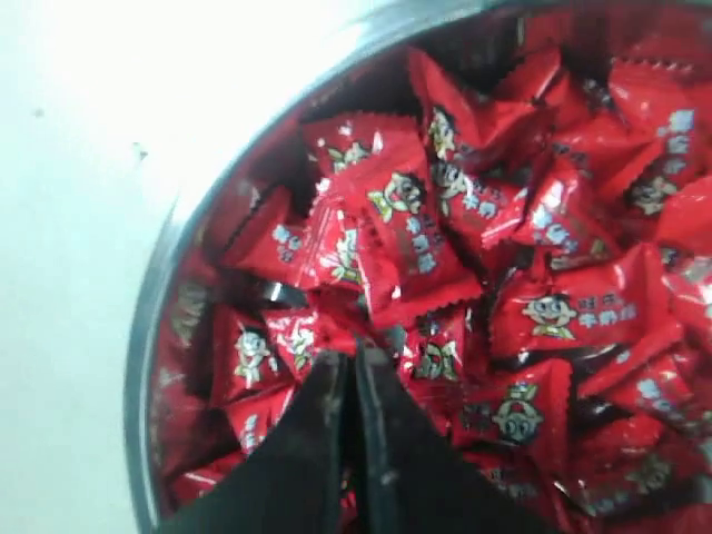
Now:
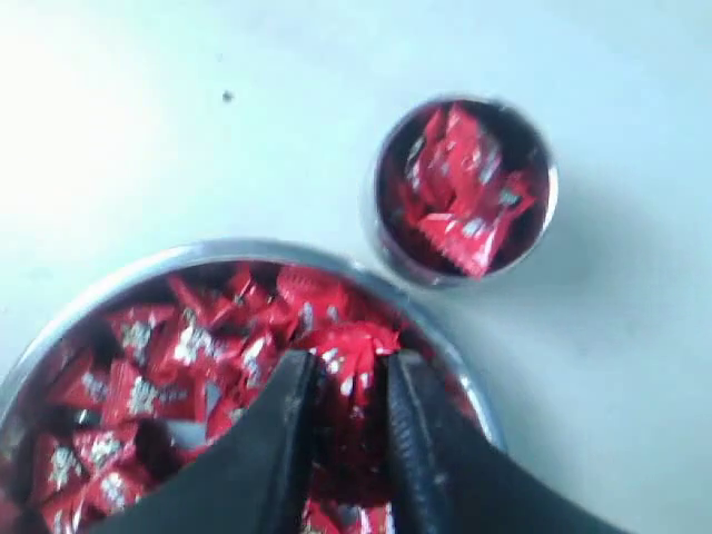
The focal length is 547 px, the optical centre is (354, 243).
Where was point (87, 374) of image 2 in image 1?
[279, 228]
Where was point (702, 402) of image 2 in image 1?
out of view
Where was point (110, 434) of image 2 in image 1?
[312, 321]
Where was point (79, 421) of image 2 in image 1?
[272, 297]
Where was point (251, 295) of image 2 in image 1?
[559, 96]
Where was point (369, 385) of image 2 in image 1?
moved
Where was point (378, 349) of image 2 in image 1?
moved
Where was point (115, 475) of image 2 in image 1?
hidden
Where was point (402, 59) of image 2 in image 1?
out of view
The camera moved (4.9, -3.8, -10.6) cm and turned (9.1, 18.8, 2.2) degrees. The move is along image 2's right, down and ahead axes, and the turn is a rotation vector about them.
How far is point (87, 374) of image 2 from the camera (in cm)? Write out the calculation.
Match in image 1: (279, 228)
Lens distortion: small
Without the rotation = (279, 228) rotated by (-9.1, -18.8, -2.2) degrees = (79, 326)
Shift in y = 326 - 374 = -48 px
Pixels from centre = 326 - 243 = 83 px
Depth = (focal length * move down - pixels from centre * move ahead) / shift = (547 * (-3.8) - 83 * (-10.6)) / (-48) = (-2078.6 - (-879.8)) / (-48) = -1198.8 / (-48) = 25.0 cm
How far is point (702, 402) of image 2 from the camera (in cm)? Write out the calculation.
Match in image 1: out of view, so can't triangulate
Estimated depth ≈ 26.3 cm
